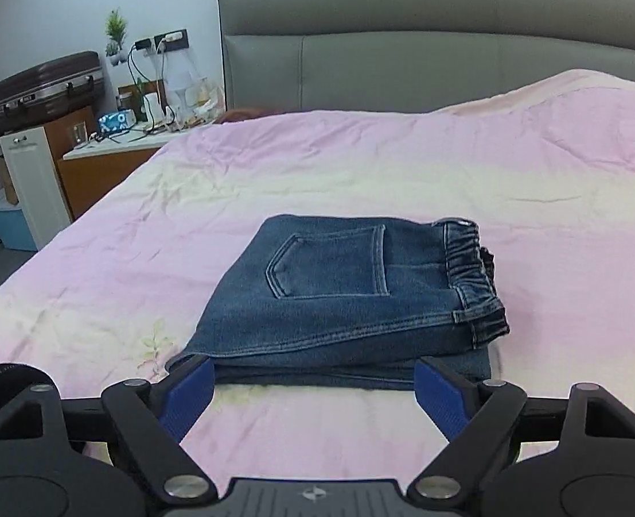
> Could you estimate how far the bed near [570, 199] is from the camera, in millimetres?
613 millimetres
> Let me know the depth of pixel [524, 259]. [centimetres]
50.0 centimetres
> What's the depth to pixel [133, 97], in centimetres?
176.6 centimetres
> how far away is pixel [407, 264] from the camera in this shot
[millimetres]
446 millimetres
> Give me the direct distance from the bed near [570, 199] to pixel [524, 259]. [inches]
8.6 inches
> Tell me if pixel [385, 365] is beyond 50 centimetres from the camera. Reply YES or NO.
NO
